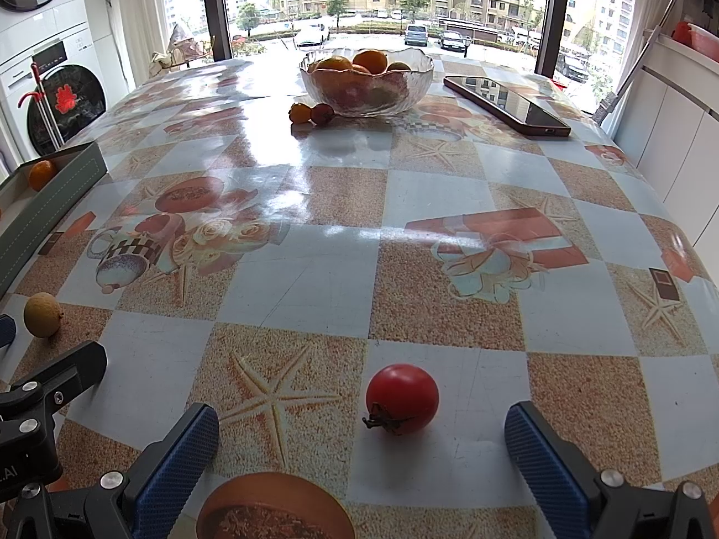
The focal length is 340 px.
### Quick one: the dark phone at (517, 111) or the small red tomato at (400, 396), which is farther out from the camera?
The dark phone

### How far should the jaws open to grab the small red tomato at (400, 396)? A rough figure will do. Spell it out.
Twenty-two millimetres

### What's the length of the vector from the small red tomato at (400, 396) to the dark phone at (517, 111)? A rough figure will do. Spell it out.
Three hundred twenty-one millimetres

